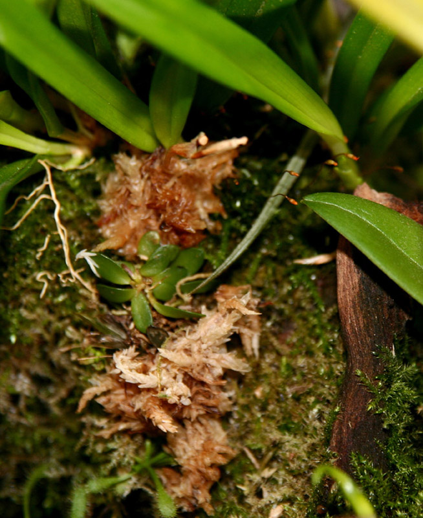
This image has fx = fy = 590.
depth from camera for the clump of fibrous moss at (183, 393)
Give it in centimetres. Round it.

15 centimetres.

